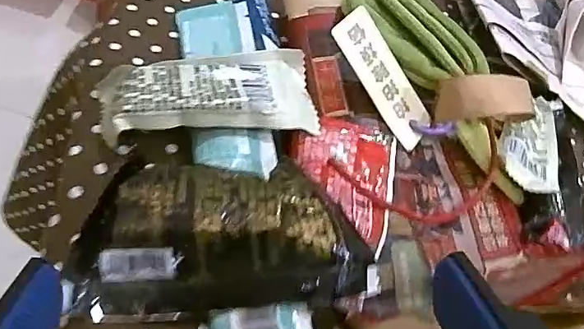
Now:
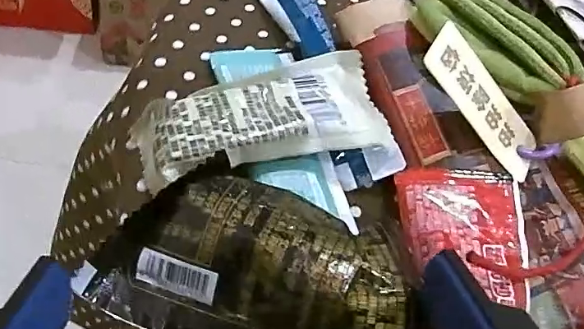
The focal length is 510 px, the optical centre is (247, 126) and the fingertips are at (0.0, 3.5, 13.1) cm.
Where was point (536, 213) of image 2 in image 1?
[418, 177]
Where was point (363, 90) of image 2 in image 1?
[300, 80]
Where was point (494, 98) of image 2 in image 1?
[394, 75]
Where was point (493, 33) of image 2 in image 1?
[408, 26]
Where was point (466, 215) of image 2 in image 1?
[345, 156]
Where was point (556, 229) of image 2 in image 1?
[435, 195]
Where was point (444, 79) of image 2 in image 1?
[348, 50]
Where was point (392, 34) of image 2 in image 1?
[322, 16]
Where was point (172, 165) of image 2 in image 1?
[122, 115]
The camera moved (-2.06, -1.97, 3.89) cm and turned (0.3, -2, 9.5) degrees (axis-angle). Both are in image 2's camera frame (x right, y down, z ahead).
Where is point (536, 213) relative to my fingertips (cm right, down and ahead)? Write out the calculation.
Same point in image 1: (418, 177)
Lens distortion: too large to triangulate
Depth ≈ 14.7 cm
Right of the camera ≈ 9.6 cm
Down from the camera ≈ 2.9 cm
Offset = (right, down, depth) - fingertips = (9.6, 2.9, 14.7) - (0.0, 3.5, 13.1) = (9.6, -0.6, 1.6) cm
Would closing now pinch that exact spot? no
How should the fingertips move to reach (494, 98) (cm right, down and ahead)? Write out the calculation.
Same point in image 1: (394, 75)
Lens distortion: too large to triangulate
Depth ≈ 15.3 cm
Right of the camera ≈ 8.1 cm
Down from the camera ≈ -0.9 cm
Offset = (right, down, depth) - fingertips = (8.1, -0.9, 15.3) - (0.0, 3.5, 13.1) = (8.1, -4.4, 2.2) cm
Would closing now pinch that exact spot? no
